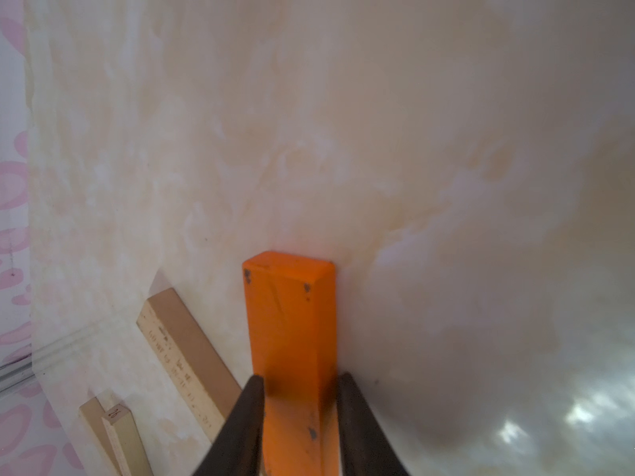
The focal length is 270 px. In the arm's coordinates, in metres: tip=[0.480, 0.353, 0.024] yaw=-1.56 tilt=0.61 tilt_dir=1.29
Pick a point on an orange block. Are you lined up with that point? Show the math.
Orange block: at (291, 330)
Where the gripper would land if lowered vertically: (298, 390)
Error right in the image: about 0.000 m
Error up in the image: about 0.027 m
Image right, in the arm's axes = (cos(yaw), sin(yaw)) = (cos(-1.56), sin(-1.56)) = (0.011, -1.000)
Image up, in the arm's axes = (-sin(yaw), cos(yaw)) = (1.000, 0.011)
Move = error right * image right + error up * image up = 0.000 * (0.011, -1.000) + 0.027 * (1.000, 0.011) = (0.027, 0.000) m
New position = tip + move = (0.480, 0.353) + (0.027, 0.000) = (0.507, 0.353) m
Distance to move = sqrt(0.027^2 + 0.000^2) = 0.027 m
Lined up (within 0.02 m)? 0.027 >= 0.02, so no
